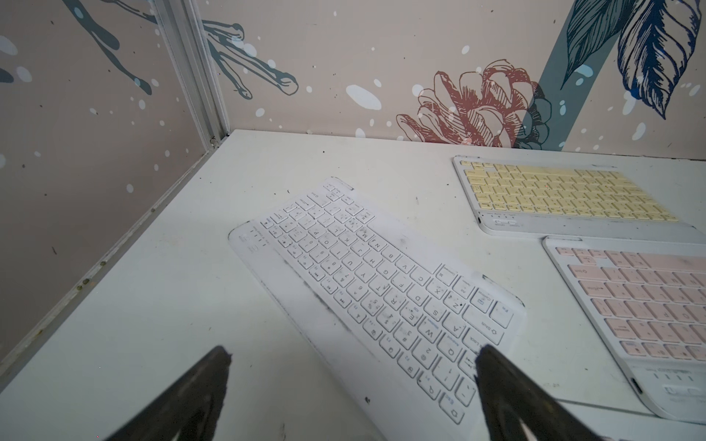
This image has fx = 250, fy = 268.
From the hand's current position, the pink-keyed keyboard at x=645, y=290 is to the right.
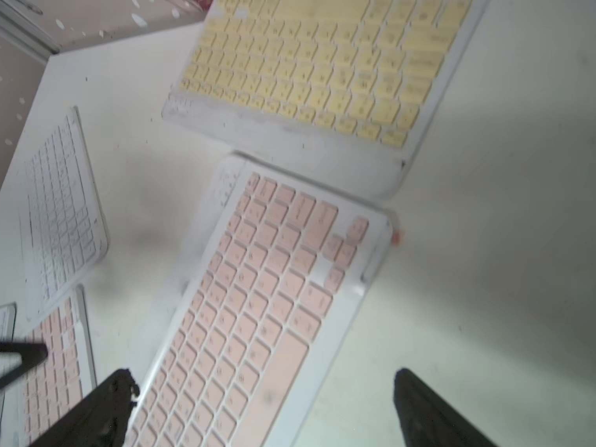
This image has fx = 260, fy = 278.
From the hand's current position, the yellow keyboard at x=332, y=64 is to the right.
